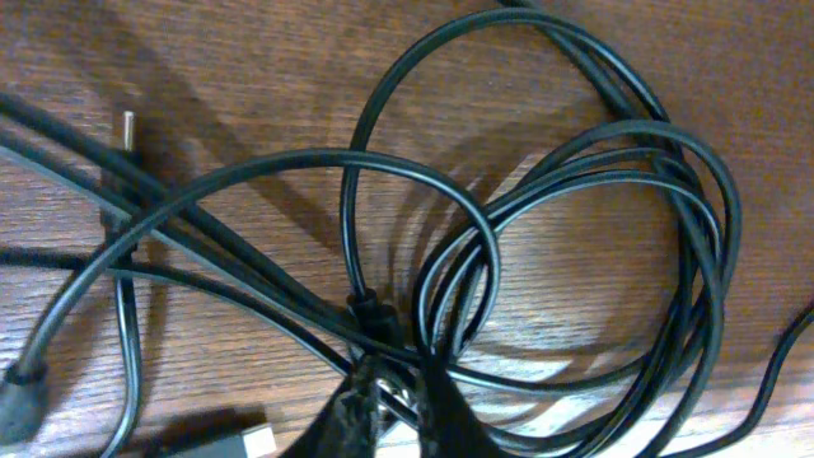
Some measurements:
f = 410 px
(1) which way to nudge the arm for the plug near 23,393, left or right
Solution: Left
